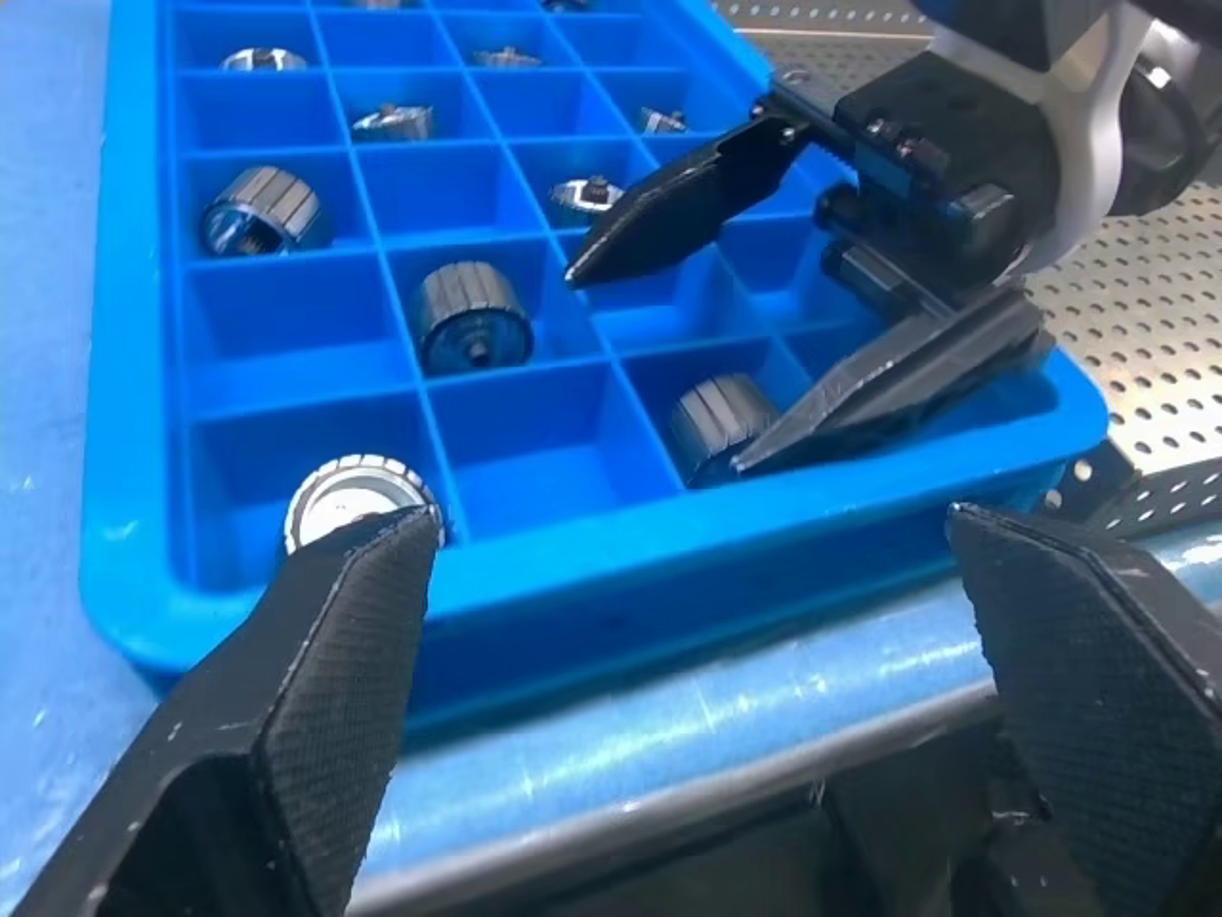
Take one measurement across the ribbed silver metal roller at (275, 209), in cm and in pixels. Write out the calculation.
Real size ≈ 3.6 cm
Edges: (203, 213), (322, 207)
Size in the image = sqrt((322 - 203)^2 + (213 - 207)^2) = 119 px
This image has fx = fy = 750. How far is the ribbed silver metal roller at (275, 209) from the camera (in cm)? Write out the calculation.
Depth = focal length * real size / size in the image = 750 * 3.6 / 119 = 22.7 cm
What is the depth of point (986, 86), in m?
0.179
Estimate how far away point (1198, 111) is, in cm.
16.9
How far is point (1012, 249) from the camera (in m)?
0.178
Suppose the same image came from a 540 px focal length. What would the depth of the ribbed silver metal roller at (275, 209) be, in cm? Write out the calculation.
Depth = focal length * real size / size in the image = 540 * 3.6 / 119 = 16.3 cm
